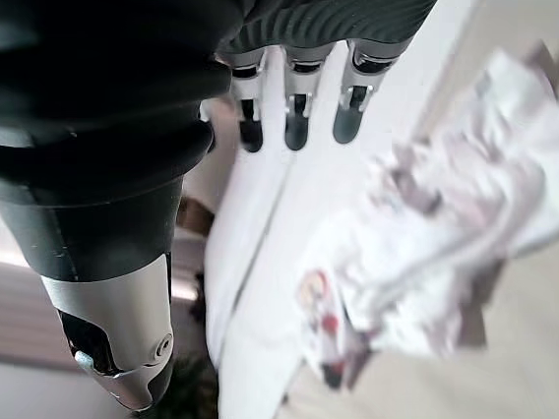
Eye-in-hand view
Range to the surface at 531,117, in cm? 32.2 centimeters
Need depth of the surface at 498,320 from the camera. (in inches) 11.7 inches
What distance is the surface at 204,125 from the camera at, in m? 0.070 meters
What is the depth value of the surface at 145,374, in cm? 9.4 centimeters
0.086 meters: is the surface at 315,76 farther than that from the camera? yes
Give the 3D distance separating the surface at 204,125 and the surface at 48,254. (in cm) 4.3 centimeters
